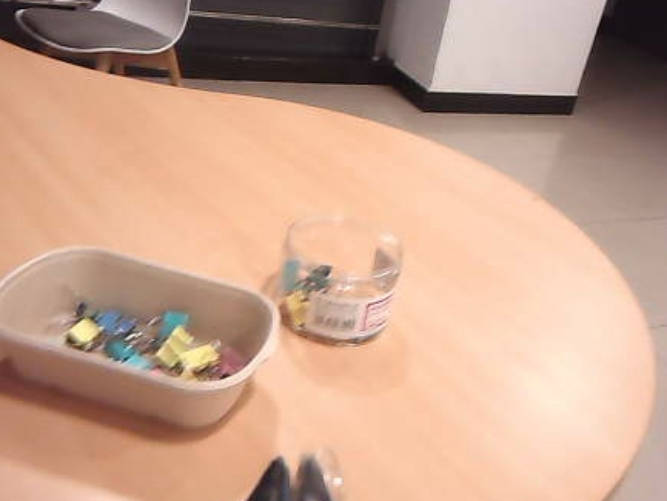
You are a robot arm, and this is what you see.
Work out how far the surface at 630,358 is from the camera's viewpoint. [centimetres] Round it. 59
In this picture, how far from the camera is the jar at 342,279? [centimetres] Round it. 53
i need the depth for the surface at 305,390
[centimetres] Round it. 50
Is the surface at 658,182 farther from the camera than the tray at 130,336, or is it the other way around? surface at 658,182
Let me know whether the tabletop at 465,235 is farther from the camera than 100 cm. no
